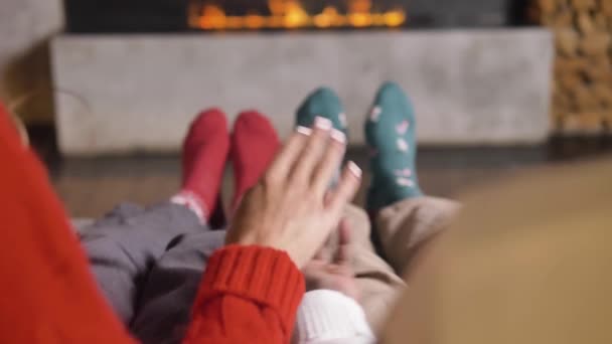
Operator: Estimate how far from the lens the teal sock near (x=392, y=148) is. No need to be exact.
Robot: ~2.4 meters.
Operator: How wide is the teal sock near (x=392, y=148), for grasping purposes? No need to be exact.
Robot: ~0.1 meters.
